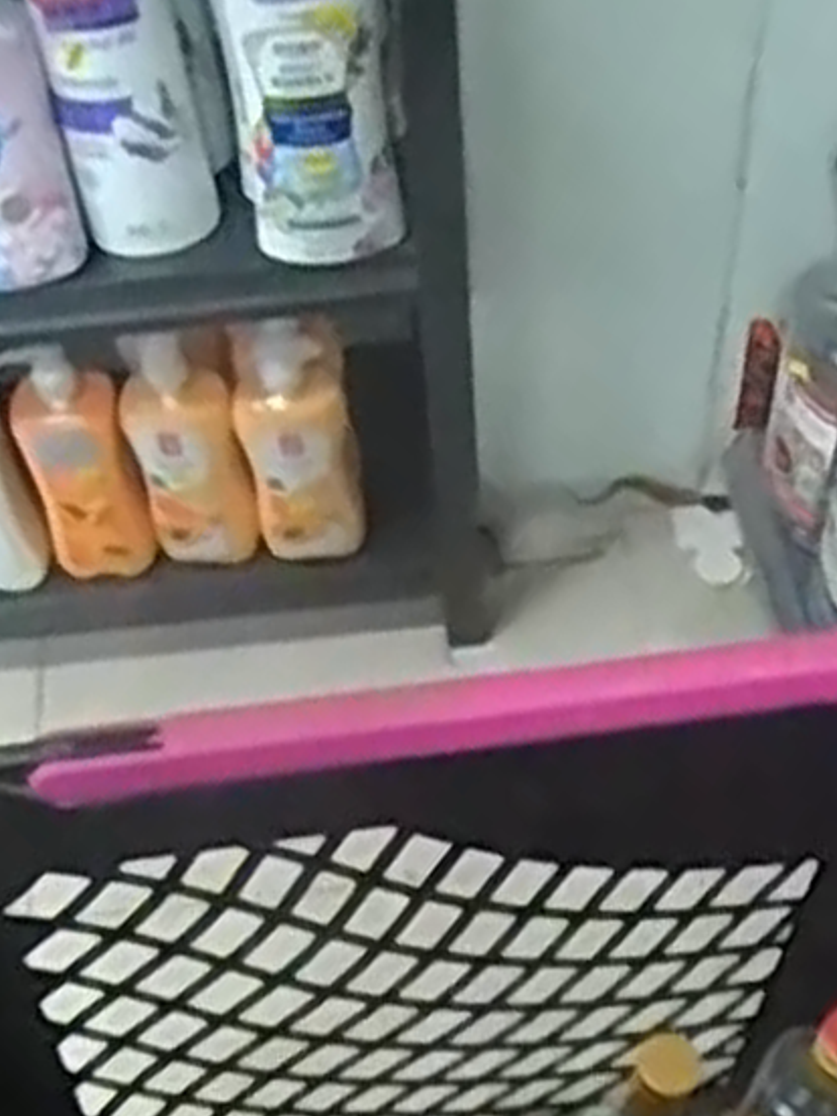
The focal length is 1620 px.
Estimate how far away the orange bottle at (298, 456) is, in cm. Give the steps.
Edges: (276, 319), (317, 563)
Real size ≈ 21.1 cm
Apparent size = √((317 - 276)² + (563 - 319)²) = 247 px
Depth = focal length · real size / apparent size = 1620 · 21.1 / 247 = 138.4 cm
